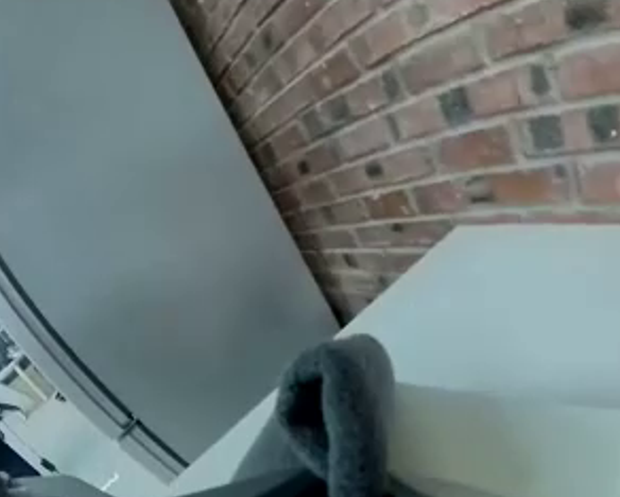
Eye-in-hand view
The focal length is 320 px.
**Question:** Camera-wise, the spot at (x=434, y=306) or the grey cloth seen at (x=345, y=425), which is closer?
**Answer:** the grey cloth seen at (x=345, y=425)

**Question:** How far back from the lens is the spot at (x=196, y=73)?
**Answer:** about 0.631 m

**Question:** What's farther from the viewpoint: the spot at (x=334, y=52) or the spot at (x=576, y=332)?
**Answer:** the spot at (x=334, y=52)

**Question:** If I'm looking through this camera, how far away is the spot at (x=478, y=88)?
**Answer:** about 0.341 m

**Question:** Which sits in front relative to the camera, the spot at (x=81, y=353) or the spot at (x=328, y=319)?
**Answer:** the spot at (x=81, y=353)

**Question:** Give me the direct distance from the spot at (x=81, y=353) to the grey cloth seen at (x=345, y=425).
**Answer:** about 0.583 m

